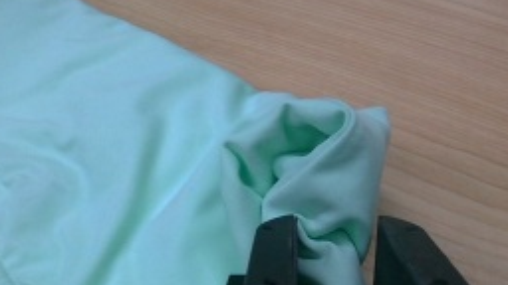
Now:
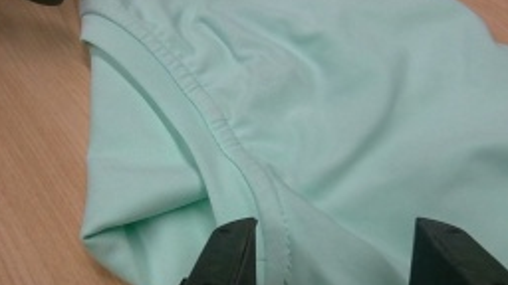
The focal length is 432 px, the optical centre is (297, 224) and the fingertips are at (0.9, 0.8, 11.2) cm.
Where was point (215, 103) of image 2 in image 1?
out of view
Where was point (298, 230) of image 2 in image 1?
out of view
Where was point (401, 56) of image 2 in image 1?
[155, 129]
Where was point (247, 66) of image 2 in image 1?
[12, 190]
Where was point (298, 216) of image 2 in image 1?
out of view
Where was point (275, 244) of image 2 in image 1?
out of view
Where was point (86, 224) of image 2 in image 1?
out of view
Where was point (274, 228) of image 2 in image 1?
out of view
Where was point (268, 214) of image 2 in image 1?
out of view
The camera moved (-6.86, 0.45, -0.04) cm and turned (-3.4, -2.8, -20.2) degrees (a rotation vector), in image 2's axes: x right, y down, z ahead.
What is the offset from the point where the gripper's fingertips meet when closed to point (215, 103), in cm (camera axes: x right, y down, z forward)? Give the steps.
Same point in image 1: out of view, so can't triangulate
Estimated depth ≈ 16.0 cm
Right of the camera = (x - centre x) × depth / focal length = (215 - 297) × 16.0 / 432 = -3.0 cm
Down from the camera = (y - centre y) × depth / focal length = (103 - 224) × 16.0 / 432 = -4.5 cm
From the fingertips = (right, down, depth) - fingertips = (-3.0, -4.5, 16.0) - (0.9, 0.8, 11.2) = (-3.9, -5.3, 4.8) cm
Would closing now pinch that exact spot? no
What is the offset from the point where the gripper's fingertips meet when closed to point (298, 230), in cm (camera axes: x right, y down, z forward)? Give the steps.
Same point in image 1: out of view, so can't triangulate
Estimated depth ≈ 11.6 cm
Right of the camera = (x - centre x) × depth / focal length = (298 - 297) × 11.6 / 432 = 0.0 cm
Down from the camera = (y - centre y) × depth / focal length = (230 - 224) × 11.6 / 432 = 0.2 cm
From the fingertips = (right, down, depth) - fingertips = (0.0, 0.2, 11.6) - (0.9, 0.8, 11.2) = (-0.9, -0.6, 0.4) cm
Would closing now pinch that exact spot? maybe
